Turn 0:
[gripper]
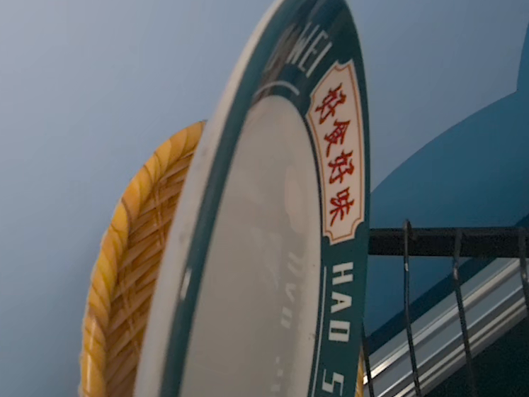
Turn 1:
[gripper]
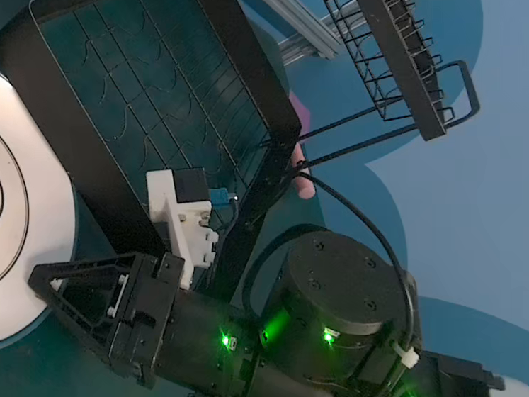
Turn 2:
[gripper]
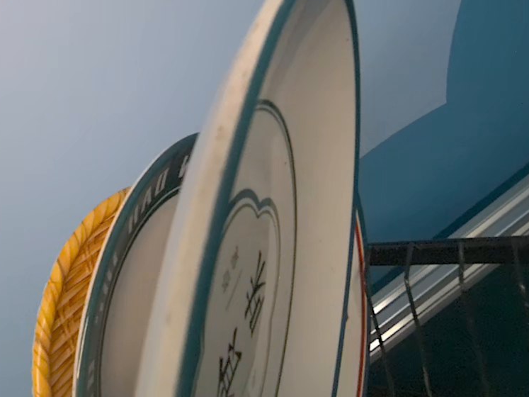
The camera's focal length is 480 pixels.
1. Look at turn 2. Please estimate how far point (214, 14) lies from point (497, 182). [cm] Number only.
34.2
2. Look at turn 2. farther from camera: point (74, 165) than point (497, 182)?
no
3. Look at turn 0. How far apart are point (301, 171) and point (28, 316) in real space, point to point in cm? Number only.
22.0
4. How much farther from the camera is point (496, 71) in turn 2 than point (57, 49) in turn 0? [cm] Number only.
25.9
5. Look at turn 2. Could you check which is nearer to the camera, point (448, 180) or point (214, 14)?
point (214, 14)
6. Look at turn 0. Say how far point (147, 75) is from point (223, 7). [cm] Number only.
6.3
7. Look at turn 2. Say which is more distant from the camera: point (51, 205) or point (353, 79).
point (51, 205)
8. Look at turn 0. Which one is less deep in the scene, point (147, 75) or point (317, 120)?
point (317, 120)
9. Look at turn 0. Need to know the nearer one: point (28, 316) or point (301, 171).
point (301, 171)
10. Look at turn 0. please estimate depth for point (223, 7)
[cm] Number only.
29.8
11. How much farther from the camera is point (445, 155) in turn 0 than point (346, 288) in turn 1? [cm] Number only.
16.8
